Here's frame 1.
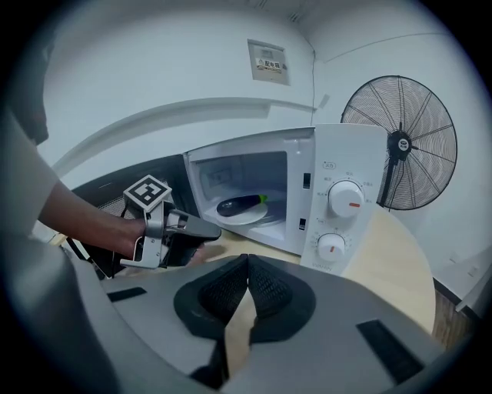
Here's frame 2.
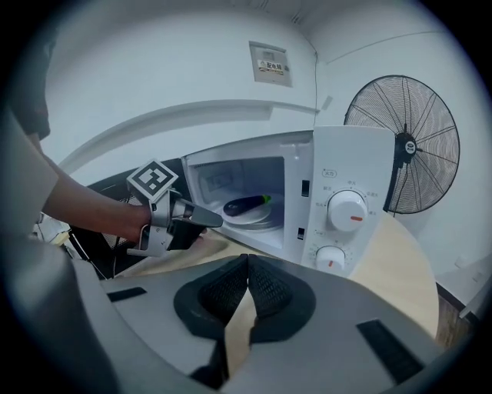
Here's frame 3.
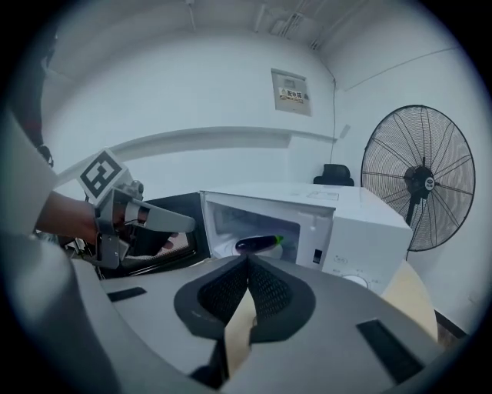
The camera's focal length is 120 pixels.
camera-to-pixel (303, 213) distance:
149 mm.
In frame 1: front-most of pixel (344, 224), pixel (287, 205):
Pixel (344, 224).
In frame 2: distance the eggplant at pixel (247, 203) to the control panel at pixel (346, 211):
276 mm.
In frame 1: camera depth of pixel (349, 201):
99 mm.
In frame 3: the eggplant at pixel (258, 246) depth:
334 mm.
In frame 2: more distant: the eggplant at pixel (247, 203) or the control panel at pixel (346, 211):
The eggplant.
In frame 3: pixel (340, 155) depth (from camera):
1158 mm.
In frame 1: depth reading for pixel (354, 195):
95 mm.
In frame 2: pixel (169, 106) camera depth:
702 mm.
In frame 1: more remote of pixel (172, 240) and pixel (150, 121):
Pixel (150, 121).
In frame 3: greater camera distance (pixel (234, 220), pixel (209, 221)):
Pixel (234, 220).
